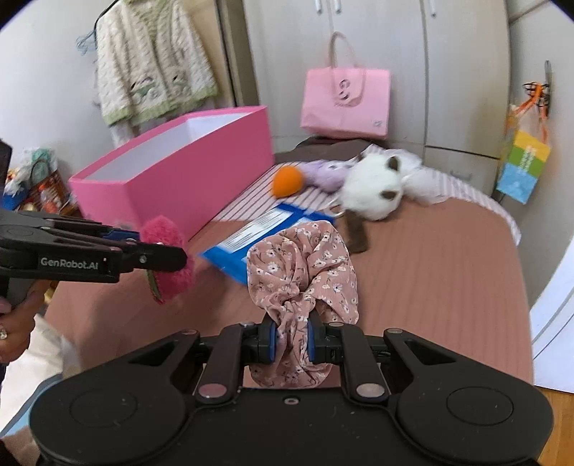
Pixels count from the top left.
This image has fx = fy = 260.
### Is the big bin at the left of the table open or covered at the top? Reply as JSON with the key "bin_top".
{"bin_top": "open"}

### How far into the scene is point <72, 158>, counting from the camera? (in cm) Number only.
109

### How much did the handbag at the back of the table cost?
I can't tell what the handbag cost from the photo.

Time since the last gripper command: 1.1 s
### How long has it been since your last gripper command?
It has been 1.1 s since the last gripper command.

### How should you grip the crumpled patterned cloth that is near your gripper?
Pinch a raised fold of the fabric gently between the fingers and lift it slowly so it doesn't snag.

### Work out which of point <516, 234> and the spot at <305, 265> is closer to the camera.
spot at <305, 265>

